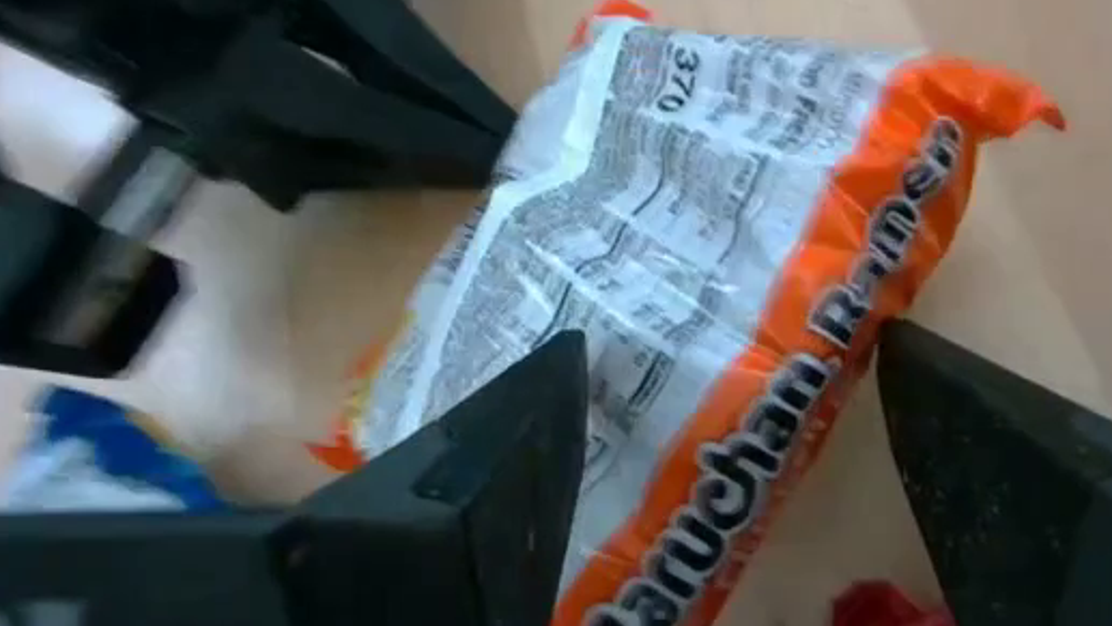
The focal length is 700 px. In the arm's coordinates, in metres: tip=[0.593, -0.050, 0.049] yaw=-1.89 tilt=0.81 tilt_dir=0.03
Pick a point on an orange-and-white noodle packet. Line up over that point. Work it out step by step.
Orange-and-white noodle packet: pixel (663, 313)
Going straight down, the gripper lands at: (730, 370)
Offset right in the picture ≈ -0.012 m
Offset up in the picture ≈ 0.011 m
Picture right, in the arm's axes = (cos(yaw), sin(yaw)) = (cos(-1.89), sin(-1.89)) = (-0.314, -0.949)
Picture up, in the arm's axes = (-sin(yaw), cos(yaw)) = (0.949, -0.314)
Move = offset right × picture right + offset up × picture up = -0.012 × (-0.314, -0.949) + 0.011 × (0.949, -0.314) = (0.014, 0.008) m
Goal = tip + move = (0.593, -0.050) + (0.014, 0.008) = (0.607, -0.042) m
Length of the move = √(0.014² + 0.008²) = 0.016 m
Lined up to begin with (within 0.02 m)? 0.016 < 0.02, so yes
